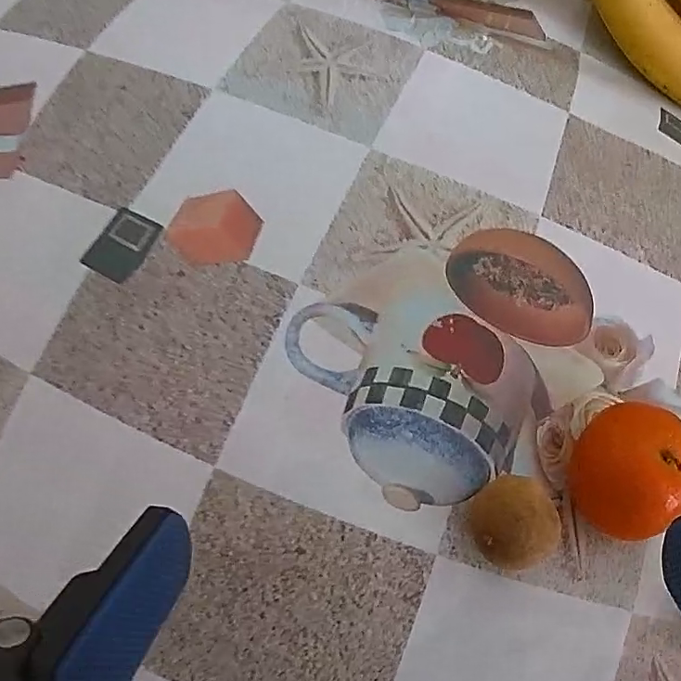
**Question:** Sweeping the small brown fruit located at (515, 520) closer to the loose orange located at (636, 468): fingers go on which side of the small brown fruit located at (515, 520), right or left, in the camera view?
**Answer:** left

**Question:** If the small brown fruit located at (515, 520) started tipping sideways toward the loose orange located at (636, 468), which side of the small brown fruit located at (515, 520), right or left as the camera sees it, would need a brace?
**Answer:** right

